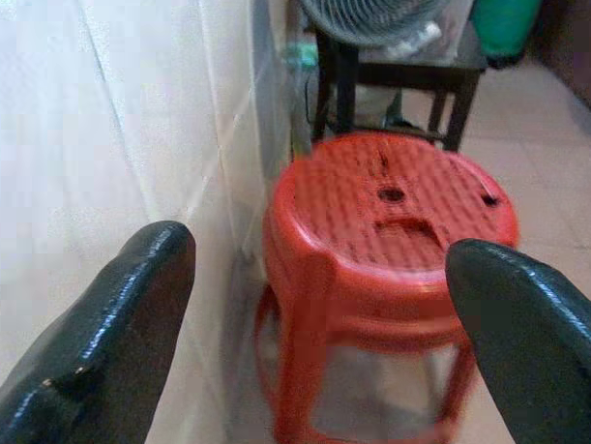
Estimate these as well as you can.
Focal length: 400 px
Judging from the image, how far is the stool at <392, 197> from pixel <19, 297>? Round it.
38 centimetres
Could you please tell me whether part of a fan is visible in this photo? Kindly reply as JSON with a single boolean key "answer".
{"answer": true}
How far back from the lens is pixel <66, 276>? Round it.
23 centimetres
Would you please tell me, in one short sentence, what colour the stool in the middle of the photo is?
The stool is red.
Distance from camera to the stool at <392, 197> minus distance to pixel <19, 297>: what is it? Round it.
27 centimetres
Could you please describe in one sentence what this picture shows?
The picture shows a red plastic stool on a tiled floor beside a pale wall, with two black gripper fingers in the foreground and a fan and a piece of dark furniture behind it.
